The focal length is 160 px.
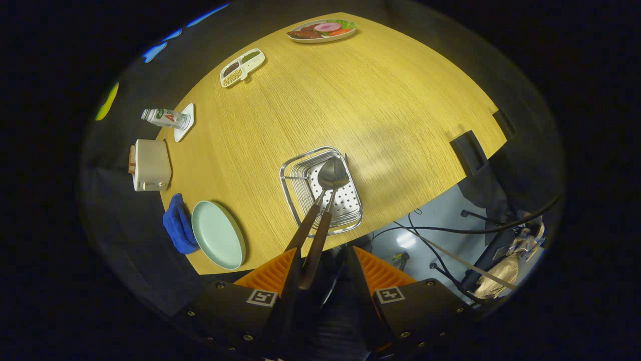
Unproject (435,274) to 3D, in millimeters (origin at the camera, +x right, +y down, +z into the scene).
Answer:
(871, 784, 881)

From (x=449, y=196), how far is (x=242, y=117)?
3.910ft

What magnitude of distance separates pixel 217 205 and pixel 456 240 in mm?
1387

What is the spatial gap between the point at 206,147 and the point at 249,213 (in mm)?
250

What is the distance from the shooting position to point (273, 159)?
30.3 cm

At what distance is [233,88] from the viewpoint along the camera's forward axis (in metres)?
0.33

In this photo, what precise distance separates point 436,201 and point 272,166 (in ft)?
3.36

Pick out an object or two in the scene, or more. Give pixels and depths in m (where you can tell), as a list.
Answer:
- worktop (390, 100): 0.244 m
- wire cutlery holder (295, 193)
- emptied plate (218, 234): 0.343 m

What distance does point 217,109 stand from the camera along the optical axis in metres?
0.34

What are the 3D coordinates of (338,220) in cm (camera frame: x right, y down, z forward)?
(2.4, 6.5, 27.0)

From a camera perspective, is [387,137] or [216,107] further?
[216,107]

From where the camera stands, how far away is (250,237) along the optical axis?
1.068 feet

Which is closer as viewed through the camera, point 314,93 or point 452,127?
point 452,127

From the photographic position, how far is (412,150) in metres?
0.24

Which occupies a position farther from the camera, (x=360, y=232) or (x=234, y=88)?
(x=234, y=88)

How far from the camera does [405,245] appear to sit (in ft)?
3.10

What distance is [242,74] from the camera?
305 millimetres

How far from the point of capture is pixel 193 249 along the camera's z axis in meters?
0.35
